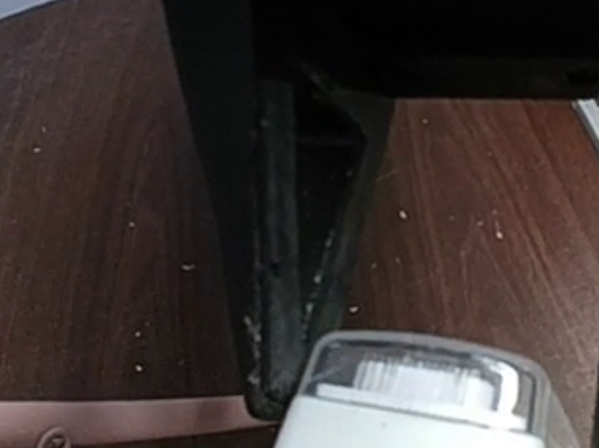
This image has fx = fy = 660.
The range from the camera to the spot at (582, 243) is 0.32 metres.
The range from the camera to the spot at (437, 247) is 0.34 metres.
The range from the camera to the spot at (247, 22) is 0.10 metres.
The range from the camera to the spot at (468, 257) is 0.34 metres.
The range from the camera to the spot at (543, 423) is 0.09 metres.
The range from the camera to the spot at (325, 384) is 0.10 metres.
